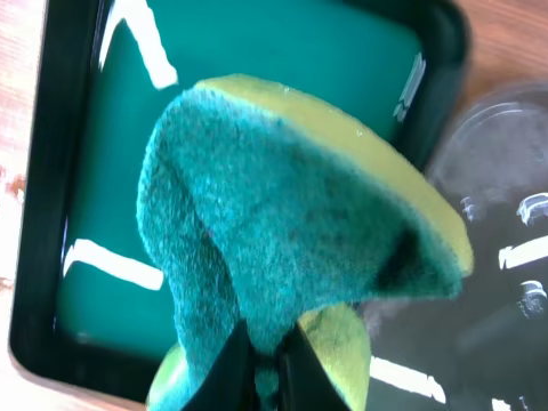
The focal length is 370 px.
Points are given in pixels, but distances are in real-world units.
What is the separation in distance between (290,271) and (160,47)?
17.1 cm

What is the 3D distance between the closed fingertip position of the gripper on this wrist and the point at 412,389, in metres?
0.23

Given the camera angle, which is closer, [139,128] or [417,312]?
[139,128]

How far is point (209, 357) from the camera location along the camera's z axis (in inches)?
3.68

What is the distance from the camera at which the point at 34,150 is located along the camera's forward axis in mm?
183

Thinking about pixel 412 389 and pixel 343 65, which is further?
pixel 412 389

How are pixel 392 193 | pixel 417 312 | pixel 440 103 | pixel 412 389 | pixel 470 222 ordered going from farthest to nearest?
pixel 412 389 > pixel 417 312 > pixel 470 222 > pixel 440 103 > pixel 392 193

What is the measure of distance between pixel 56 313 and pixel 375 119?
0.24 m

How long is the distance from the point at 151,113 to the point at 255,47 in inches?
2.75

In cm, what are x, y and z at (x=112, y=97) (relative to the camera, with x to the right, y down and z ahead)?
(-9.2, -6.2, 21.0)

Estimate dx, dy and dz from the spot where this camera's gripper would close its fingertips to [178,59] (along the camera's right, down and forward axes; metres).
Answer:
(-0.051, -0.114, 0.109)

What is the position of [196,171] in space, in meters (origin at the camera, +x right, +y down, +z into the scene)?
(-0.017, -0.007, 0.081)

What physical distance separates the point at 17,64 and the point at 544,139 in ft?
1.01

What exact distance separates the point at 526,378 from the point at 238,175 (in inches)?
11.81

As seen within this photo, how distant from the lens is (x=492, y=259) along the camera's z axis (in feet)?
0.79

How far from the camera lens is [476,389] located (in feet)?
0.89

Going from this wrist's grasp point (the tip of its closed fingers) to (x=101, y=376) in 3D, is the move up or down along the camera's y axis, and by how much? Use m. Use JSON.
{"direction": "down", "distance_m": 0.080}

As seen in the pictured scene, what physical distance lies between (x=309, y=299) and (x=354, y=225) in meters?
0.02

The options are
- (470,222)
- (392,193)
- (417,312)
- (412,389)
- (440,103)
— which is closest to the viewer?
(392,193)

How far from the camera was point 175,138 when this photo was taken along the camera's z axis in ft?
0.26

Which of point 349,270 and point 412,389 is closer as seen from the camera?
point 349,270

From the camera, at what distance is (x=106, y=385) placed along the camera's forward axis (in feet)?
0.79

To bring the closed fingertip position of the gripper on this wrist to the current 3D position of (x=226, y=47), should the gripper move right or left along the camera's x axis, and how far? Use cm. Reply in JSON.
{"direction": "left", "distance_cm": 2.4}

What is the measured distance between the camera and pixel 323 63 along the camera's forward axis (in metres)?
0.20

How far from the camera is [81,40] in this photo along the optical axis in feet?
0.62

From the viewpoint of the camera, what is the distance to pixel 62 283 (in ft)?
0.81

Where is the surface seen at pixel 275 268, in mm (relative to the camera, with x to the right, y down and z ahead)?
(0, 14, 81)
